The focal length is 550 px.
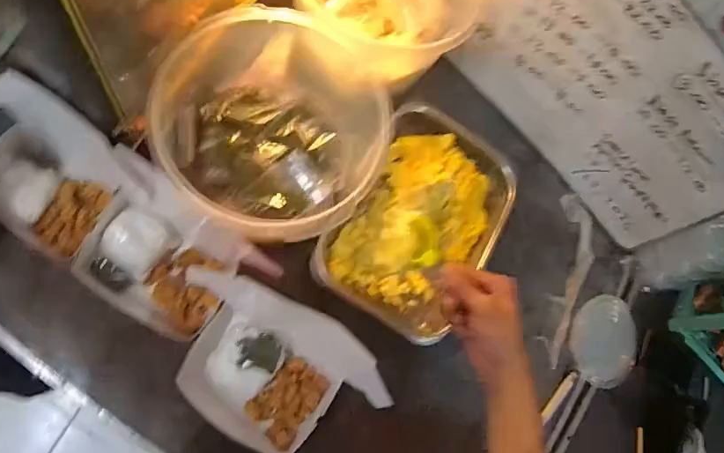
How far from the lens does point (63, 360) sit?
2.014 feet

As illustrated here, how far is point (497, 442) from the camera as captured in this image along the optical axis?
0.488m

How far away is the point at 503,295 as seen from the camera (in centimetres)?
54.2

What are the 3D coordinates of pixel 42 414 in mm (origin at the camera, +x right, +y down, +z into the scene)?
(-841, 516, 1218)

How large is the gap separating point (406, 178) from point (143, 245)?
1.219ft

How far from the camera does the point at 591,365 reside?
79.2 centimetres

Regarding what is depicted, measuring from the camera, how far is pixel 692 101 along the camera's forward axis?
61.4 cm

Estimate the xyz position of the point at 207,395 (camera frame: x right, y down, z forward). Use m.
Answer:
(-0.183, 0.206, 0.620)

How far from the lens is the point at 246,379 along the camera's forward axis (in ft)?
2.147

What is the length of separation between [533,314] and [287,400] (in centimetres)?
42.3

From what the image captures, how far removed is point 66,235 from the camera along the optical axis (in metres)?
0.636

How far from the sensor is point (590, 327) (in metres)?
0.803

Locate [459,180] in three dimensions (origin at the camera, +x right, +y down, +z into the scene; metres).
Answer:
(0.142, -0.065, 0.773)

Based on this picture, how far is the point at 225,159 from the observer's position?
26.20 inches

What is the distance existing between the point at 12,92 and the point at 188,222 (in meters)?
0.297

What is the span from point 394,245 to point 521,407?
0.690 ft
